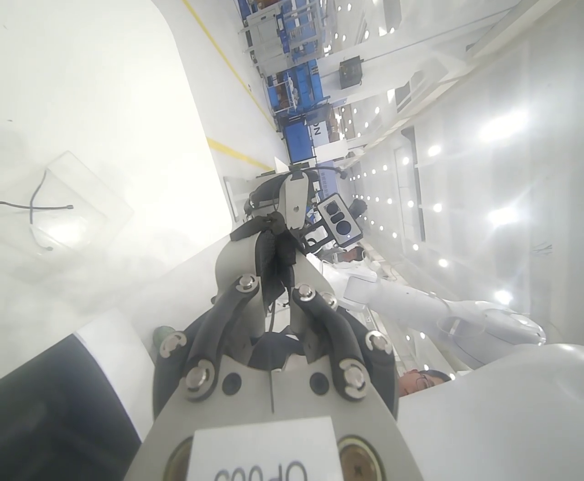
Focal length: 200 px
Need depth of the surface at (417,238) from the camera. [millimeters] It's 5653mm away.
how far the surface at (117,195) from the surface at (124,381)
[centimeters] Estimated: 55.8cm.
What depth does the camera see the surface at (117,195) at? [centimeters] Roughly 31.3cm from the viewpoint.
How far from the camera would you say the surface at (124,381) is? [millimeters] It's about 565mm away.
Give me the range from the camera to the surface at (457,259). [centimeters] About 461.1cm.
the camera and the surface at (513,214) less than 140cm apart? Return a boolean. False
